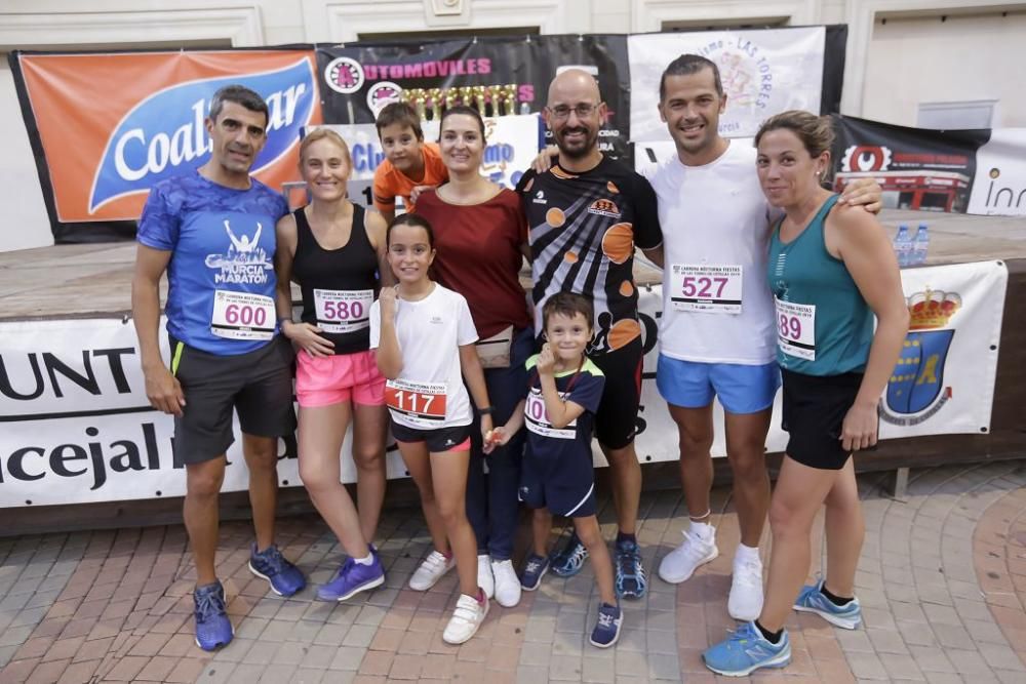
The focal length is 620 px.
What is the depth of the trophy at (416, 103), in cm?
617.6
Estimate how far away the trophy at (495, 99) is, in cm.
624.2
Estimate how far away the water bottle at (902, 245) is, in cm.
300.2
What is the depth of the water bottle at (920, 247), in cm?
298.6
